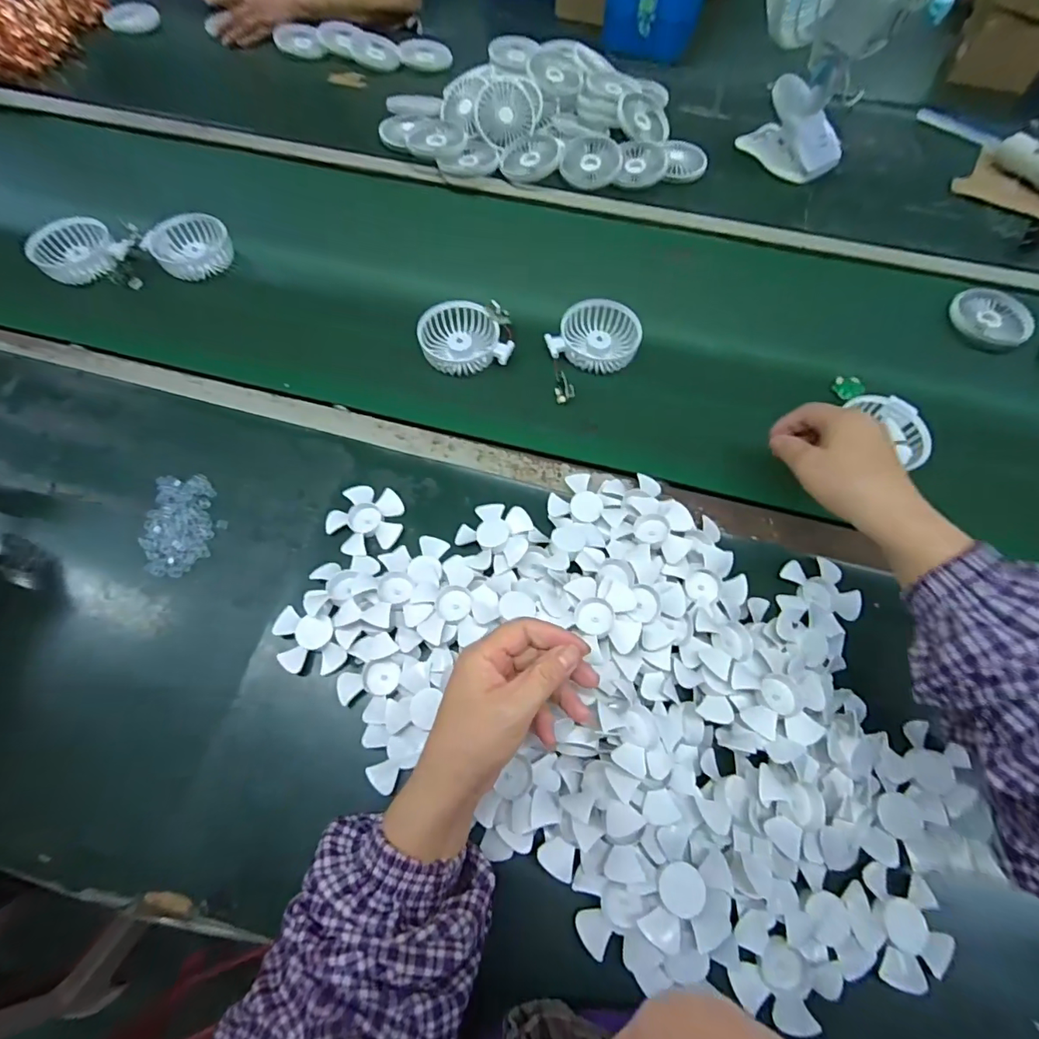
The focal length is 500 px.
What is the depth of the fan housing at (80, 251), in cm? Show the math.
Opposite edges: (23, 248), (132, 248)
Actual span ≈ 13.6 cm
Span in the image = 132 - 23 = 109 px
Depth = focal length * actual span / span in the image = 500 * 13.6 / 109 = 62.4 cm
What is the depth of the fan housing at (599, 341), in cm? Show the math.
Opposite edges: (544, 335), (643, 335)
Actual span ≈ 11.3 cm
Span in the image = 643 - 544 = 99 px
Depth = focal length * actual span / span in the image = 500 * 11.3 / 99 = 57.1 cm
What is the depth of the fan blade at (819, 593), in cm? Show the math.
Opposite edges: (776, 598), (862, 598)
Actual span ≈ 7.7 cm
Span in the image = 862 - 776 = 86 px
Depth = focal length * actual span / span in the image = 500 * 7.7 / 86 = 44.8 cm
